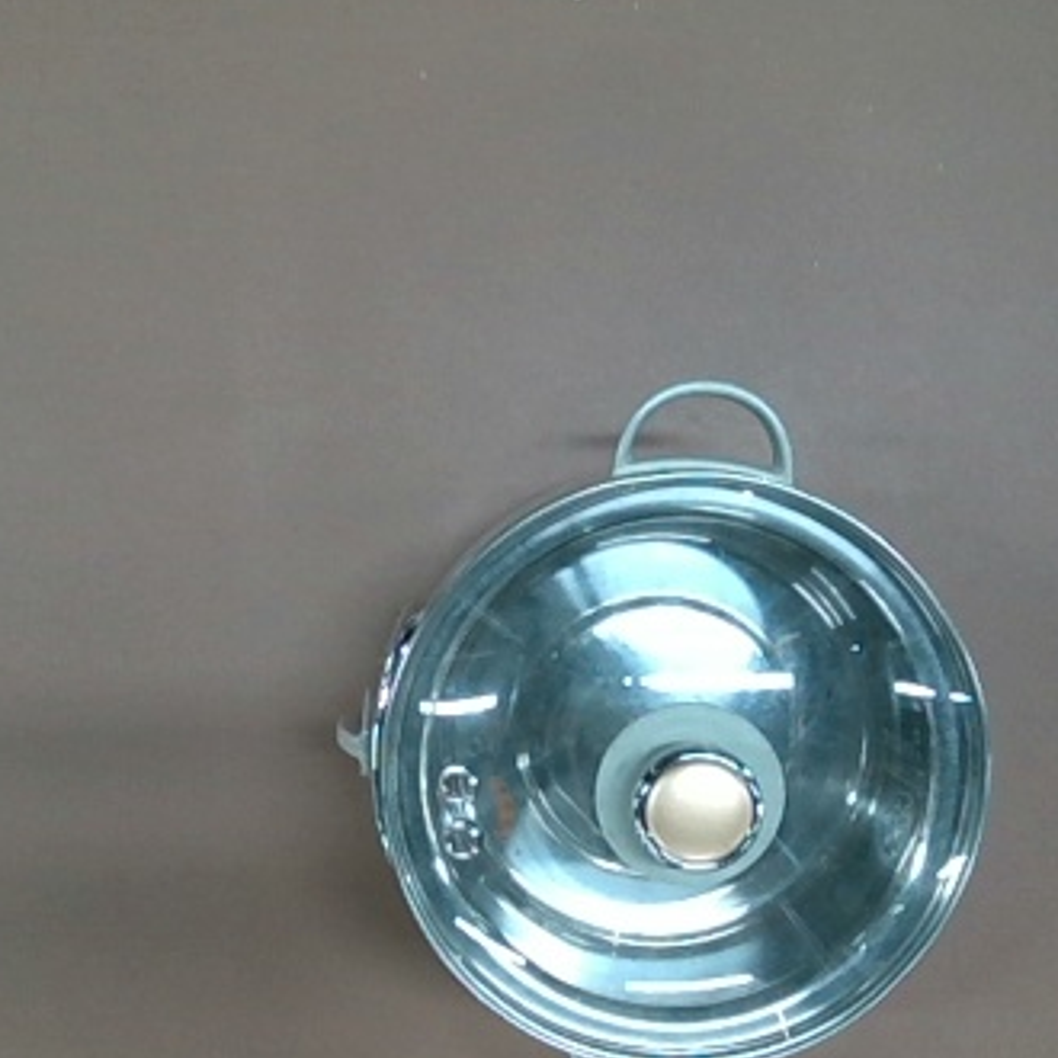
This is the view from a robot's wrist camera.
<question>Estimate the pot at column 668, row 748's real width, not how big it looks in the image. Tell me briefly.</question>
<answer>The width of the pot at column 668, row 748 is 9.7 inches.</answer>
